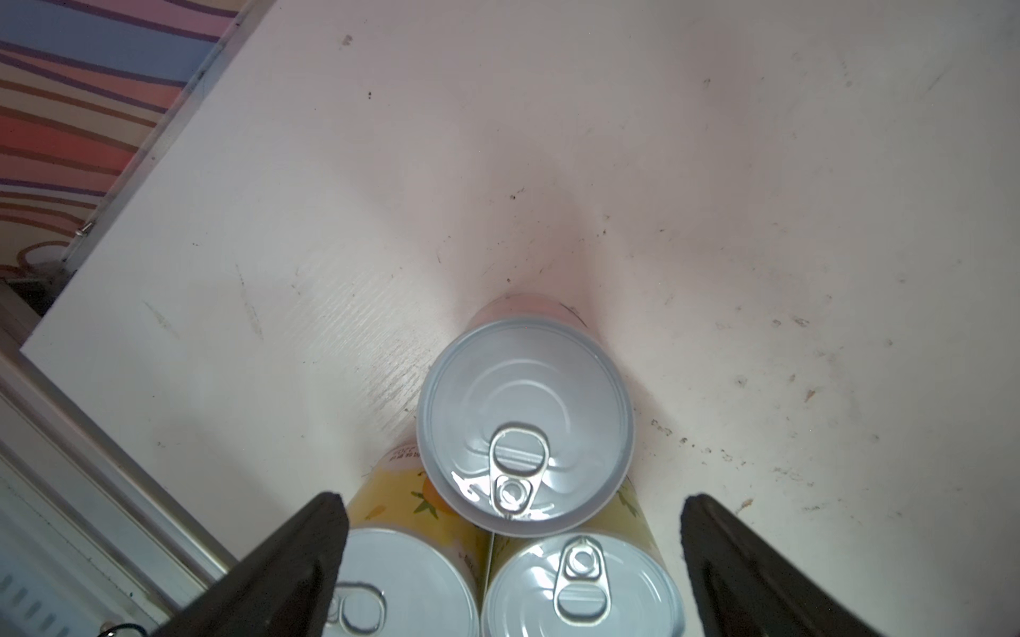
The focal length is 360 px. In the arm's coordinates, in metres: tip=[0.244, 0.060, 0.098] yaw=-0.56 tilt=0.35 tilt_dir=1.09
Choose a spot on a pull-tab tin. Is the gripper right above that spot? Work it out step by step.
Pull-tab tin: at (515, 485)
Where the gripper would land: (514, 455)
Gap right in the image ~ 0.001 m
Gap up in the image ~ -0.010 m
Image right, in the arm's axes = (cos(yaw), sin(yaw)) = (cos(-0.56), sin(-0.56)) = (0.847, -0.531)
Image up, in the arm's axes = (-sin(yaw), cos(yaw)) = (0.531, 0.847)
Move = gap right * image right + gap up * image up = 0.001 * (0.847, -0.531) + (-0.010) * (0.531, 0.847) = (-0.004, -0.009) m
Goal = tip + move = (0.244, 0.060) + (-0.004, -0.009) = (0.240, 0.051) m
Distance to move = sqrt((-0.004)**2 + (-0.009)**2) = 0.010 m
Lined up (within 0.02 m)? 0.010 < 0.02, so yes
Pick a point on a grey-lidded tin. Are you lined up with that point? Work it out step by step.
Grey-lidded tin: at (526, 419)
Where the gripper would land: (514, 455)
Gap right in the image ~ 0.004 m
Gap up in the image ~ 0.012 m
Image right, in the arm's axes = (cos(yaw), sin(yaw)) = (cos(-0.56), sin(-0.56)) = (0.847, -0.531)
Image up, in the arm's axes = (-sin(yaw), cos(yaw)) = (0.531, 0.847)
Move = gap right * image right + gap up * image up = 0.004 * (0.847, -0.531) + 0.012 * (0.531, 0.847) = (0.010, 0.008) m
Goal = tip + move = (0.244, 0.060) + (0.010, 0.008) = (0.254, 0.068) m
Distance to move = sqrt(0.010**2 + 0.008**2) = 0.013 m
Lined up (within 0.02 m)? 0.013 < 0.02, so yes
